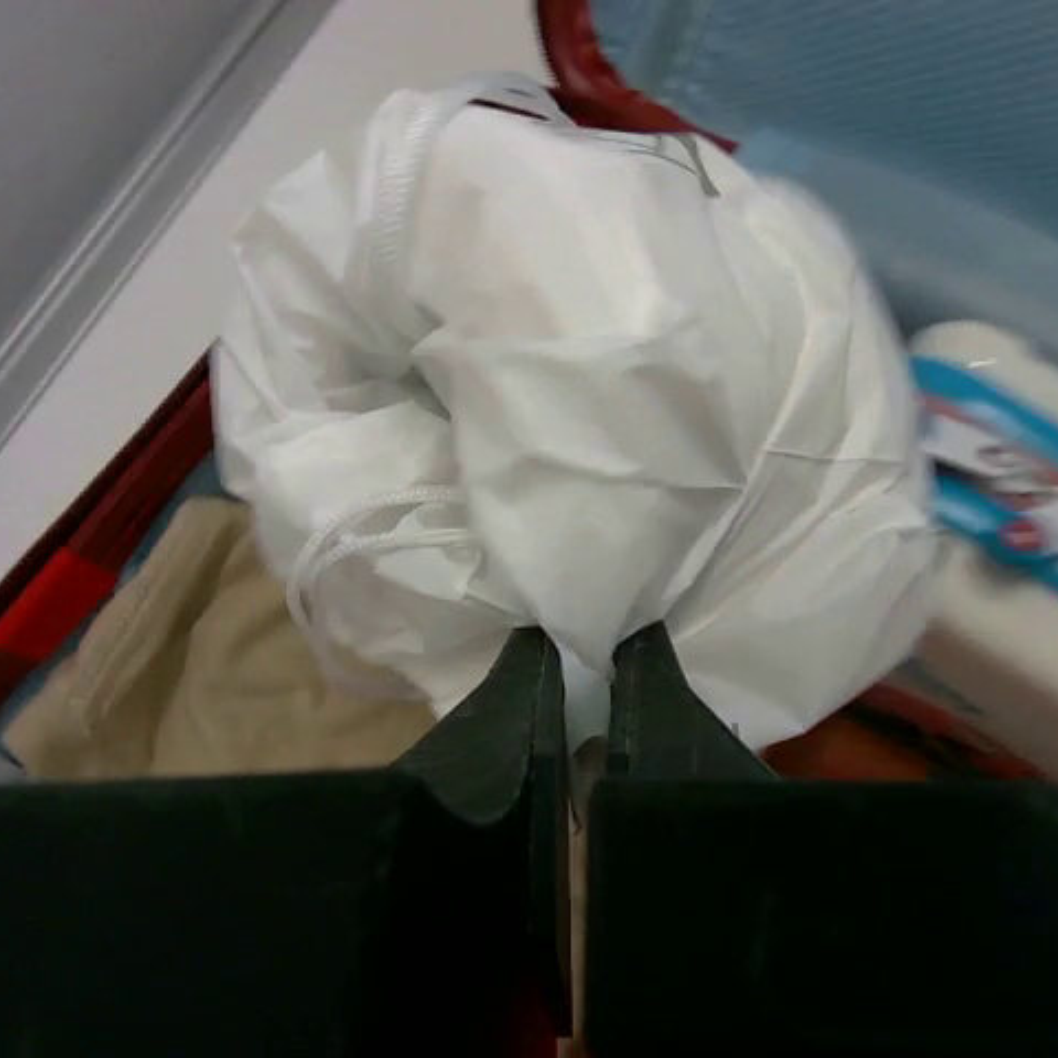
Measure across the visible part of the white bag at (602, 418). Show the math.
Actual size: about 12.6 cm
Edges: (215, 346), (926, 480)
Size in pixels = sqrt((926 - 215)^2 + (480 - 346)^2) = 724 px
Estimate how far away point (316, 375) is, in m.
0.141
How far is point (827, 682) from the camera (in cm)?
14.4
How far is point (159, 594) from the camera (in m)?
0.238
